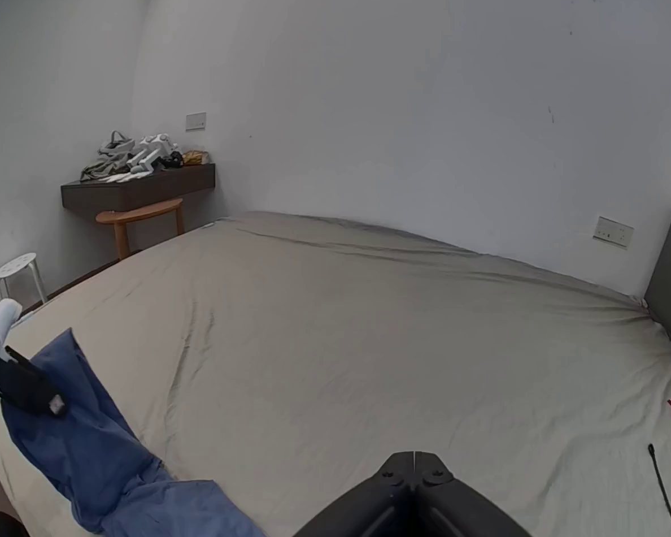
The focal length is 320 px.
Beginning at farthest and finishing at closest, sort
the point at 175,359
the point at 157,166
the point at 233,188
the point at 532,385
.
the point at 233,188, the point at 157,166, the point at 175,359, the point at 532,385

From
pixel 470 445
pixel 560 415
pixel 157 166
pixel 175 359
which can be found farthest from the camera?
pixel 157 166

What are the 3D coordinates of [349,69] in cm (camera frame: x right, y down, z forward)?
(1.1, -88.3, 127.7)

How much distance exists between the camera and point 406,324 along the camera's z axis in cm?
73.1

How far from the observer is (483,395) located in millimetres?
506

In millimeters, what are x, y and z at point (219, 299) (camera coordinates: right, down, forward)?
(-306, 72, 814)

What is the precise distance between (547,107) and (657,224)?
692 mm

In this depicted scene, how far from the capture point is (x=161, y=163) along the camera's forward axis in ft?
4.959

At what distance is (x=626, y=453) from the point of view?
0.326 metres

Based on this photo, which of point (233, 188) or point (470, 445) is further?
point (233, 188)

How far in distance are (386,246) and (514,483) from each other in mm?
979

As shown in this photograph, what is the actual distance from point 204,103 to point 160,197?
616 millimetres

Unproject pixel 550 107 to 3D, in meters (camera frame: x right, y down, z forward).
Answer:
(0.781, -0.681, 0.970)

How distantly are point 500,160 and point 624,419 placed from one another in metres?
1.047

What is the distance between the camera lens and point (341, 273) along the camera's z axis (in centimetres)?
98.6

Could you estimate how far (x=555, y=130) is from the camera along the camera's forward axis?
0.989m

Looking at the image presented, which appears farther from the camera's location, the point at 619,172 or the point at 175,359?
the point at 619,172

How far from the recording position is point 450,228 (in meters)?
1.308

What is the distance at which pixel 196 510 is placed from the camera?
307mm

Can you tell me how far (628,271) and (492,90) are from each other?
0.974 m

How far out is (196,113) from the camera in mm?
1695

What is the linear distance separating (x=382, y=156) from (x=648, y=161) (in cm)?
114.7

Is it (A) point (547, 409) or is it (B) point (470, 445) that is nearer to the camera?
(B) point (470, 445)
